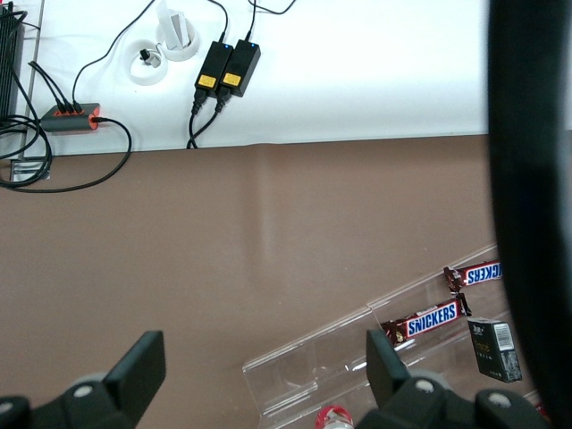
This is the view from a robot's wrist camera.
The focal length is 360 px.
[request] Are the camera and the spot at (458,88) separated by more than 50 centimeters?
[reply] Yes.
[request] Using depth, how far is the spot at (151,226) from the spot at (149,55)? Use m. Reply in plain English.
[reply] The distance from the spot at (151,226) to the spot at (149,55) is 0.331 meters.
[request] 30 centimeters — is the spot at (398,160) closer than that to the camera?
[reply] No.
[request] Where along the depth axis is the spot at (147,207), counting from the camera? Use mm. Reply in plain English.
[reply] The spot at (147,207) has a depth from the camera of 628 millimeters.
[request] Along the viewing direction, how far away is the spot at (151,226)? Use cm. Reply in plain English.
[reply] The z-distance from the camera to the spot at (151,226) is 61.6 centimeters.
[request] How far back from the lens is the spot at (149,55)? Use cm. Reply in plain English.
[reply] The distance between the lens and the spot at (149,55) is 68.0 centimeters.
